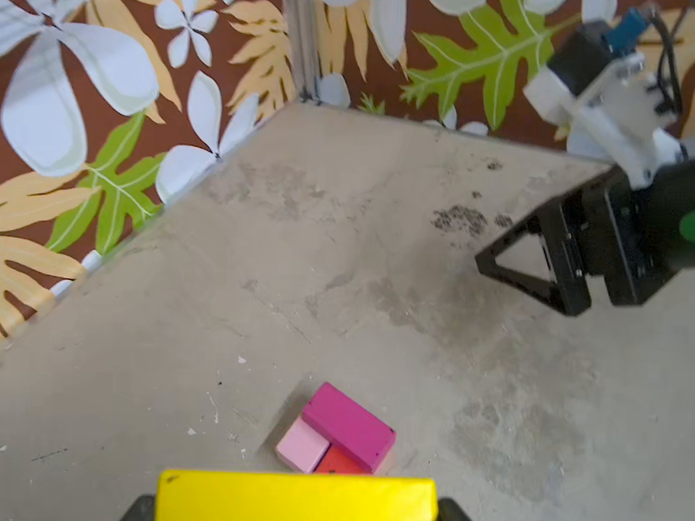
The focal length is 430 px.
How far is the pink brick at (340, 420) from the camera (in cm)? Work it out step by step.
True span ≈ 6.1 cm
Edge pixels: (312, 399), (386, 454)
Apparent span = √((386 - 312)² + (454 - 399)²) = 92 px
Distance from the camera = focal length × true span / apparent span = 430 × 6.1 / 92 = 28.5 cm
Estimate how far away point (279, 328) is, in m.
0.413
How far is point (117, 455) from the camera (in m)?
0.351
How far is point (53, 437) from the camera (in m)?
0.369
